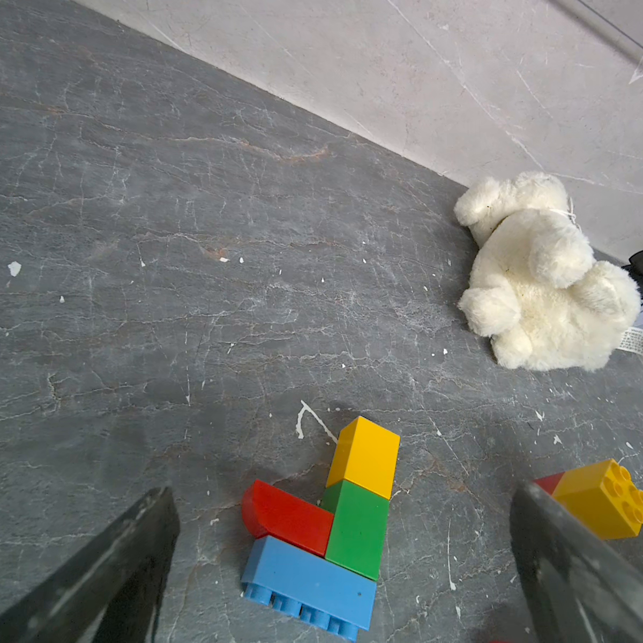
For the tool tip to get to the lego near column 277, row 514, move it 0.03m left, 0.09m down and 0.06m forward.
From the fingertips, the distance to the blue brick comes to 0.11m.
